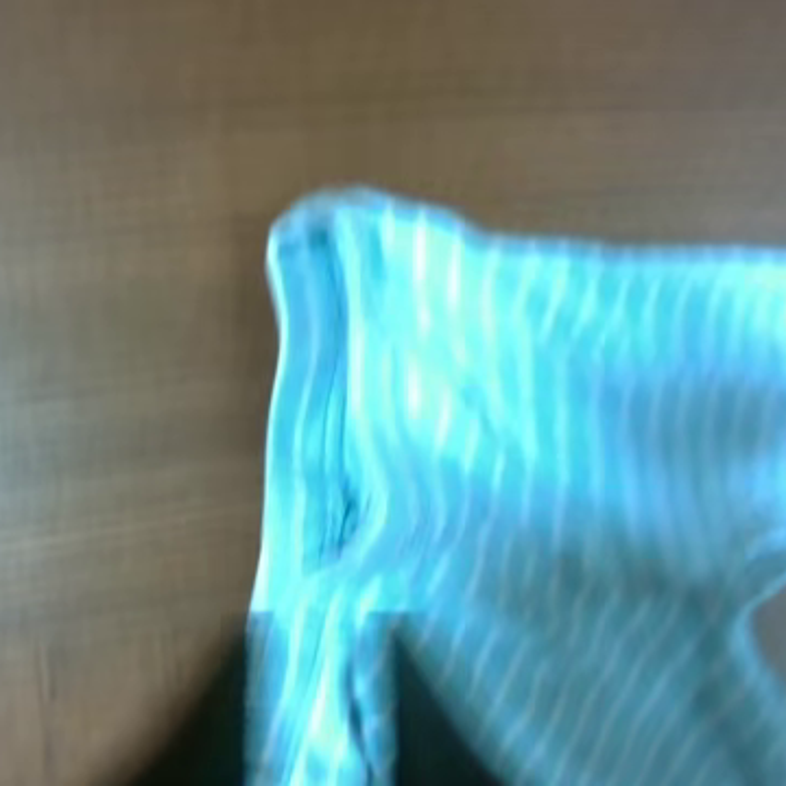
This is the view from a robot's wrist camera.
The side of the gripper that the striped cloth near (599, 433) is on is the right.
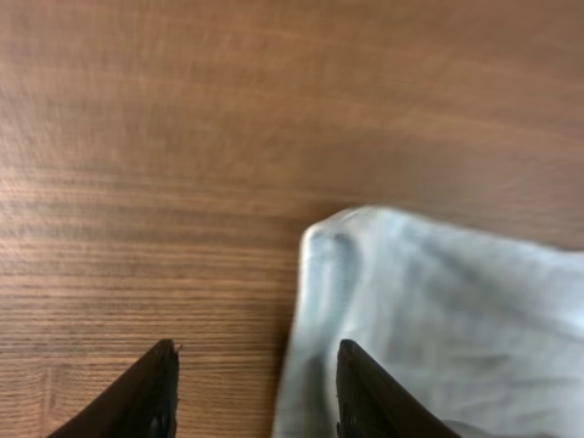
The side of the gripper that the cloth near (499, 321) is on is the right.
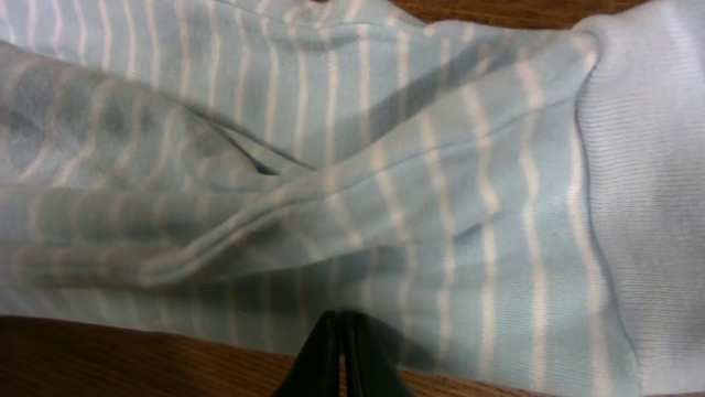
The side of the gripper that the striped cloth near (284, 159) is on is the left.
